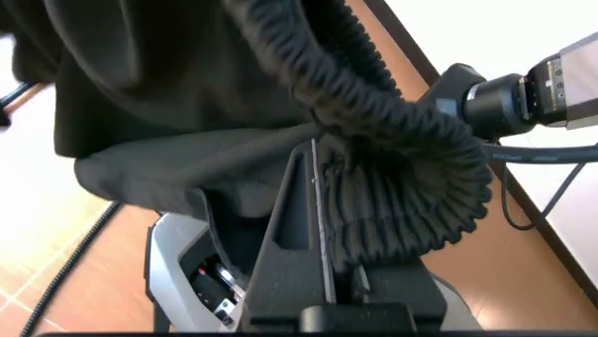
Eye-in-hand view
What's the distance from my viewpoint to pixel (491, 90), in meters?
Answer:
approx. 0.439 m
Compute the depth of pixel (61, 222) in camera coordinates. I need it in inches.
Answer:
approx. 37.0 in
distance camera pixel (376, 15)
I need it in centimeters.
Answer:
approx. 151.1 cm
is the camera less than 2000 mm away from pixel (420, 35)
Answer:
yes
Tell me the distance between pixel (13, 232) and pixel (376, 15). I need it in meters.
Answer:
approx. 1.586 m
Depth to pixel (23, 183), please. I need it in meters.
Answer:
approx. 0.905 m
